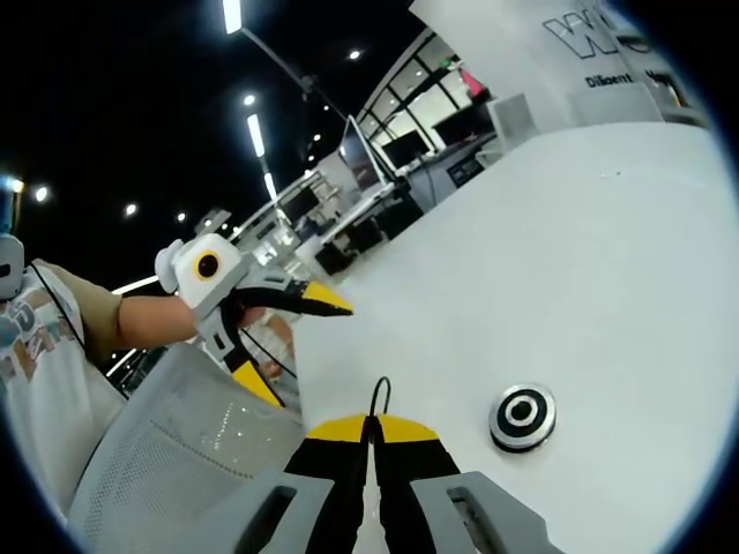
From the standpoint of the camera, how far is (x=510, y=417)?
0.362ft

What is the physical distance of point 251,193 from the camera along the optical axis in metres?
3.77

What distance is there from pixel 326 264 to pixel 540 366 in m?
3.55

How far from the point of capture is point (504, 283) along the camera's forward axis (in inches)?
9.22

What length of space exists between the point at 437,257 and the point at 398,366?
208 mm

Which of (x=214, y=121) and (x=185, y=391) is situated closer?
(x=185, y=391)

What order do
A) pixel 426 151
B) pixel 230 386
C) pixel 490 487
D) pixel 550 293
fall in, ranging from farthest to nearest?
1. pixel 426 151
2. pixel 230 386
3. pixel 550 293
4. pixel 490 487

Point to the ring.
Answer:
(522, 418)

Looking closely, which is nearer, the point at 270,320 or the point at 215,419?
the point at 215,419

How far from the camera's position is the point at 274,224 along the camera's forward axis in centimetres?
417.1

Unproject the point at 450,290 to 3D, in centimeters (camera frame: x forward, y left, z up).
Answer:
(28.7, -9.6, 0.5)

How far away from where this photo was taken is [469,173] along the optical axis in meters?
1.67

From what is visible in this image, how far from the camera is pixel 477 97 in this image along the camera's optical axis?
1483 mm

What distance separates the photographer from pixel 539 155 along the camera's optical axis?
1.612 ft

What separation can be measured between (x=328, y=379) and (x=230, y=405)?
5.28 inches

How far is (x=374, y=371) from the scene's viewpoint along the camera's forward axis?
255 millimetres

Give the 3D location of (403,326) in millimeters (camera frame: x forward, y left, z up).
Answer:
(290, -38, -38)

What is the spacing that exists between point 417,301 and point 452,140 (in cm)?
292.2
